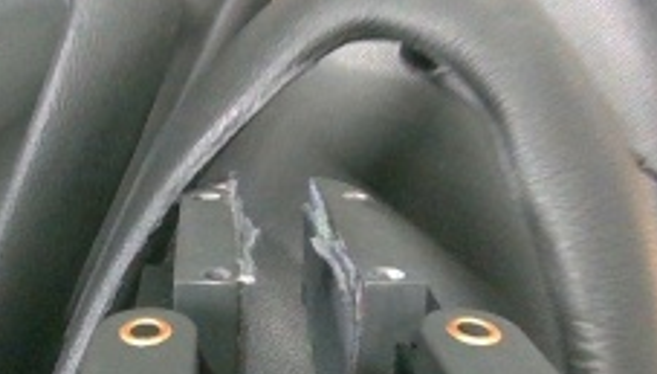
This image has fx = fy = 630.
Estimate the camera's range to pixel (586, 192).
8.7 centimeters

Quick one: depth of pixel (186, 314)?
7.5 centimeters

What's the depth to pixel (369, 268)?
8.1 centimeters

What's the depth to pixel (354, 201)?
10.1 centimeters

How much distance separates the camera from pixel (218, 305)?
7.6 centimeters

How far do you reckon pixel (615, 320) is from pixel (369, 268)?
3.1 centimeters

